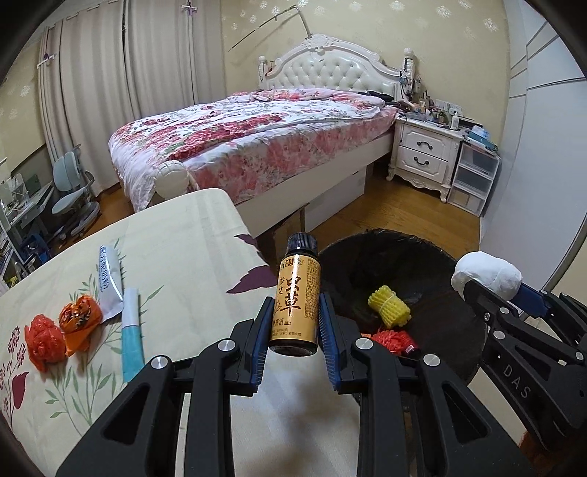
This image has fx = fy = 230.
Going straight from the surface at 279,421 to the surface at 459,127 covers 2028 mm.
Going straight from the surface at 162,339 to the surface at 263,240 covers 868 mm.
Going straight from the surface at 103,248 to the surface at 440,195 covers 2021 mm.
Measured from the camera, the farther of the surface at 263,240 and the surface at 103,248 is the surface at 263,240.
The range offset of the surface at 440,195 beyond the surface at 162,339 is 1405 mm.
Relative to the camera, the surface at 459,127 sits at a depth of 1239 mm.
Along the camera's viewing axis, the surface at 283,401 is 125 mm out.
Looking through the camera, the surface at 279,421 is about 114 mm away.
